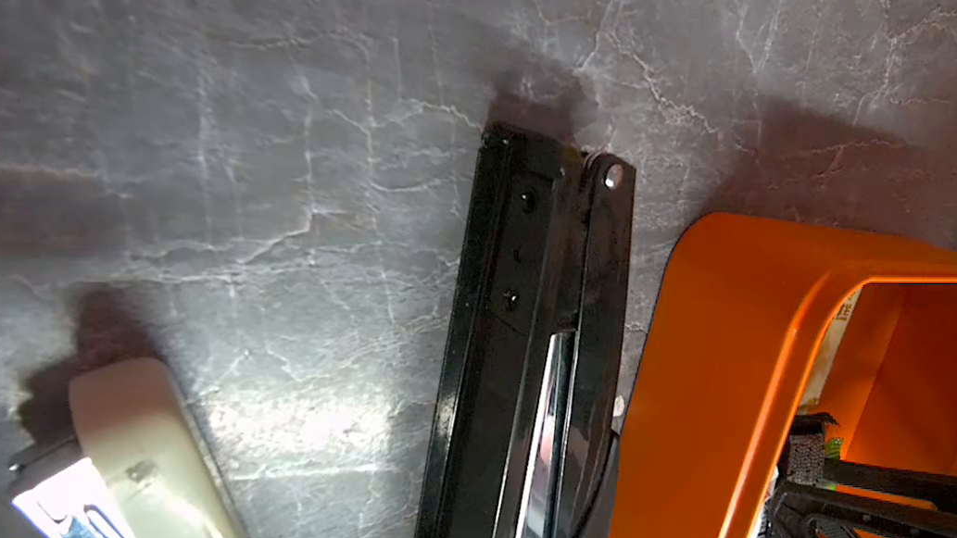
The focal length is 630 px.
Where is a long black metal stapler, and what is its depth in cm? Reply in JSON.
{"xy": [521, 464], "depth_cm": 16.6}
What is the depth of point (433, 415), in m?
0.187
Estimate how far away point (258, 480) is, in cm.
16.3
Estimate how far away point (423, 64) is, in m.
0.150
